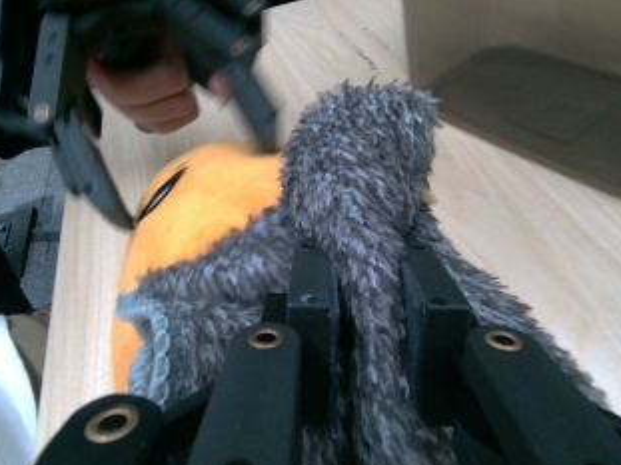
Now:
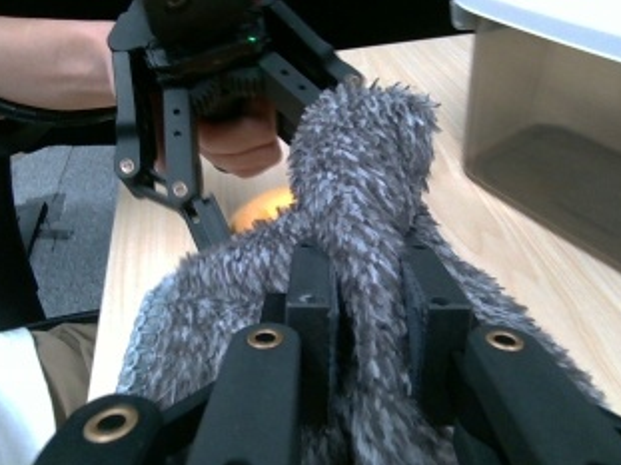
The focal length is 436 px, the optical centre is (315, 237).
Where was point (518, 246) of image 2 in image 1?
[468, 166]
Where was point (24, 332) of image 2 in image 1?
[0, 318]
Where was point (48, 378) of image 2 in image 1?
[24, 356]
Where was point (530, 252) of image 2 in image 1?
[480, 170]
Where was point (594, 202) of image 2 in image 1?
[544, 115]
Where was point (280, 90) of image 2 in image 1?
[177, 20]
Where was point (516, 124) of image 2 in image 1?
[464, 49]
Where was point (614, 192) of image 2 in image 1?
[564, 102]
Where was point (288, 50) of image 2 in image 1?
out of view
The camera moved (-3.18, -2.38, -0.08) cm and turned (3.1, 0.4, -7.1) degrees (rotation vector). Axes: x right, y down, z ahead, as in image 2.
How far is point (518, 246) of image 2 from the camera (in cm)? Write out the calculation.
Match in image 1: (468, 166)
Lens distortion: small
With the camera's turn undone = (468, 166) rotated by (-3.1, -0.4, 7.1) degrees = (470, 209)
Shift in x = 470 - 518 = -48 px
Pixels from centre = 470 - 315 = 155 px
Depth = (focal length * move right - pixels from centre * move ahead) / shift = (436 * (-3.18) - 155 * (-0.08)) / (-48) = (-1386.48 - (-12.4)) / (-48) = -1374.08 / (-48) = 28.6 cm
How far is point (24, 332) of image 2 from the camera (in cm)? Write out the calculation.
Match in image 1: (0, 318)
Lens distortion: small
With the camera's turn undone = (0, 318) rotated by (-3.1, -0.4, 7.1) degrees = (-17, 303)
Shift in x = -17 - 24 = -41 px
Pixels from centre = -17 - 315 = -332 px
Depth = (focal length * move right - pixels from centre * move ahead) / shift = (436 * (-3.18) - (-332) * (-0.08)) / (-41) = (-1386.48 - 26.56) / (-41) = -1413.04 / (-41) = 34.5 cm
